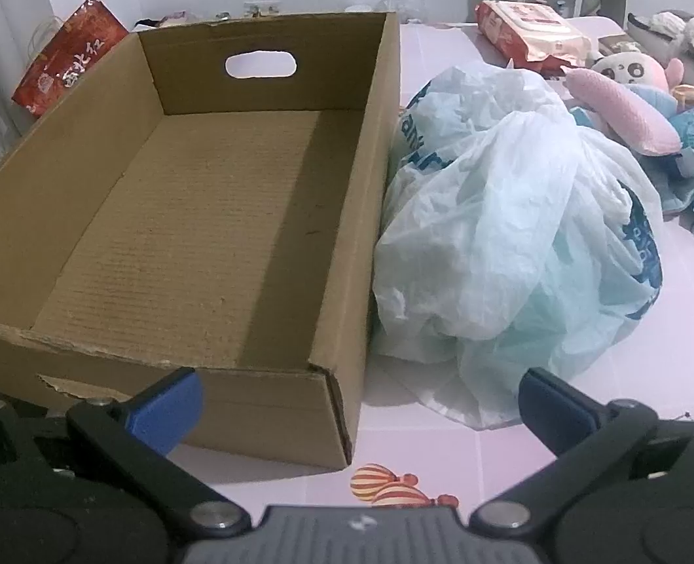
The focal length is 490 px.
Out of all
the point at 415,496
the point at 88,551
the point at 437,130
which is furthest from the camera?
the point at 437,130

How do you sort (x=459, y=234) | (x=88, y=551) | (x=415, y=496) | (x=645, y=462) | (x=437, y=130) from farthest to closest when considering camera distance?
(x=437, y=130) > (x=415, y=496) > (x=459, y=234) > (x=645, y=462) > (x=88, y=551)

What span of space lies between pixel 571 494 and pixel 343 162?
40.5 cm

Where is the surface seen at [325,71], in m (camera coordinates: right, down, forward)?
(-0.022, -0.211, 0.462)

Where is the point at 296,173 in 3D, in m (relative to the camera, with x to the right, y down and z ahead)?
(-0.046, -0.097, 0.436)

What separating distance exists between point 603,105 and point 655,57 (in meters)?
0.41

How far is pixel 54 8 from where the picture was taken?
1162 mm

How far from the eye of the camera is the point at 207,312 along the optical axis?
346 mm

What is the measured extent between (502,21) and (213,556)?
2.187 feet

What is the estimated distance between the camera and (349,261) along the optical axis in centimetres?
20.1

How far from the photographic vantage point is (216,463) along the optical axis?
0.902 ft

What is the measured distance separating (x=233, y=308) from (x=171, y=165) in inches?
7.96

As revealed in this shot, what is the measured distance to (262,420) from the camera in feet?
0.71

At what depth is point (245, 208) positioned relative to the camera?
414 mm

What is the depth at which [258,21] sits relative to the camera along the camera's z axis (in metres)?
0.43

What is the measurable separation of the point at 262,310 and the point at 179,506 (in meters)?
0.28

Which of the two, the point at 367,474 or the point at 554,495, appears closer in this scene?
the point at 554,495

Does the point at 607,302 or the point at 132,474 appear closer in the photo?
the point at 132,474

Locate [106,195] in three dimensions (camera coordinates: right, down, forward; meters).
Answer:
(-0.237, -0.083, 0.438)

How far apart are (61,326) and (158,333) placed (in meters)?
0.09

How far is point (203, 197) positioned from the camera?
0.43m

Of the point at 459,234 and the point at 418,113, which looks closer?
the point at 459,234

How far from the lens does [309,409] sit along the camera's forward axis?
194 millimetres
